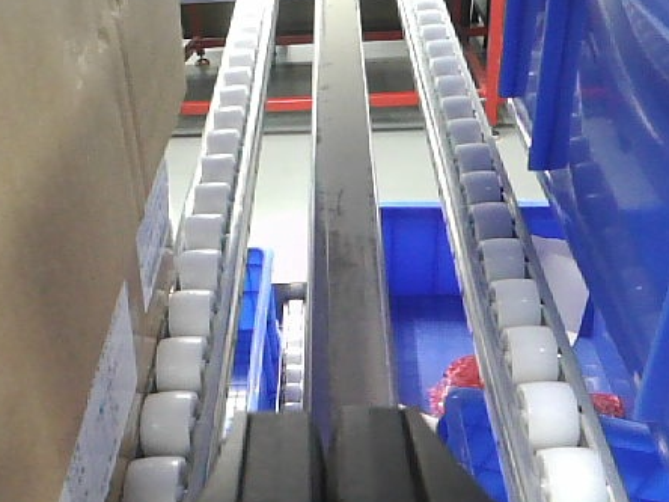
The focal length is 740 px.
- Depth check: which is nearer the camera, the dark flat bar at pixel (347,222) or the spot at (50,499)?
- The spot at (50,499).
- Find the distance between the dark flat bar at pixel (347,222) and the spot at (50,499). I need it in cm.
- Around 21.1 centimetres.
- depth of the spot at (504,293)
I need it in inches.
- Around 15.6 inches.
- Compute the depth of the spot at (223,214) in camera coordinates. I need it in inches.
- Around 18.5 inches.
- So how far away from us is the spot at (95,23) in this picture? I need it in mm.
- Around 248 millimetres.
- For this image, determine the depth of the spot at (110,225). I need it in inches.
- Around 10.5 inches.
